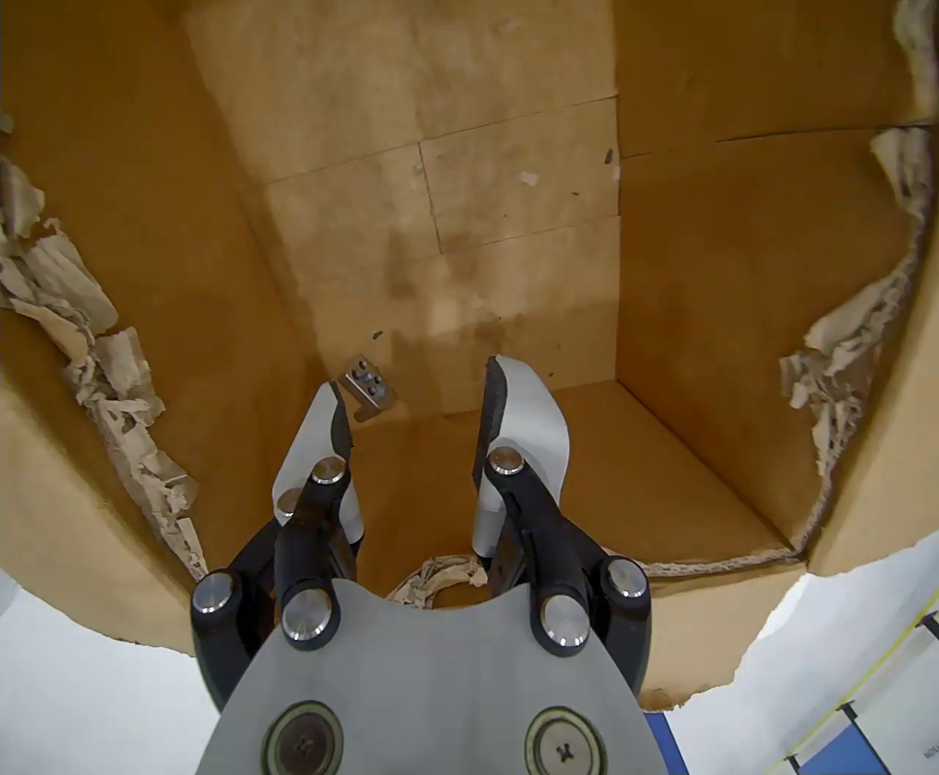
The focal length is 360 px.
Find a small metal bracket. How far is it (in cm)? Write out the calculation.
Location: (370, 384)
Endpoints: (349, 362), (379, 414)
Size in pixels = sqrt((379 - 349)^2 + (414 - 362)^2) = 60 px
Physical size: about 4.4 cm
Distance from the camera = focal length * physical size / size in pixels = 360 * 4.4 / 60 = 26.4 cm
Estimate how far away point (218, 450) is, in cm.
14.5
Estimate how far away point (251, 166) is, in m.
0.189
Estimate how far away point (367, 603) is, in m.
0.063
